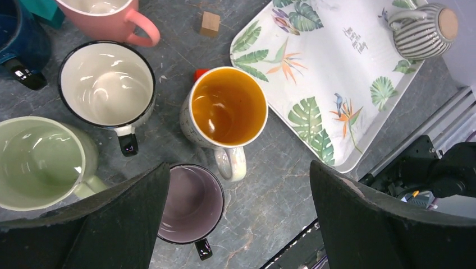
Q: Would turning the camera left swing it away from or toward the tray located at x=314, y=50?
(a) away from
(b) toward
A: a
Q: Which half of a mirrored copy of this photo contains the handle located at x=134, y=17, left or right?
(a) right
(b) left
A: a
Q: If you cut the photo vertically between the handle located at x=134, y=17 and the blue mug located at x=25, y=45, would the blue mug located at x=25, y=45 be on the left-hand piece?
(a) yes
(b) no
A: a
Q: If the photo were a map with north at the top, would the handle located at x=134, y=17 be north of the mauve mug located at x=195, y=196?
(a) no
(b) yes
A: b
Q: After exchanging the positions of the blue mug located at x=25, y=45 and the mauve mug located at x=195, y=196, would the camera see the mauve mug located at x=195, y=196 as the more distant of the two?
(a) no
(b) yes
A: a
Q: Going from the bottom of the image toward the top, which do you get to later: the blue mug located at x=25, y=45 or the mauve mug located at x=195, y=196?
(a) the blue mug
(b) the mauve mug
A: a
